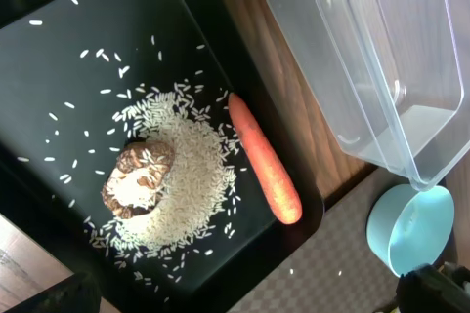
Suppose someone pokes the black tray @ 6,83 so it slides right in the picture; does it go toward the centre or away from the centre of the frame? Toward the centre
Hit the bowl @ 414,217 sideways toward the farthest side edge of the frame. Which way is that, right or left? Left
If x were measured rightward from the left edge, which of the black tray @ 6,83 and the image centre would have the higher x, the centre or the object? The centre
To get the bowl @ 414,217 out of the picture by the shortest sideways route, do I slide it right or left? Right
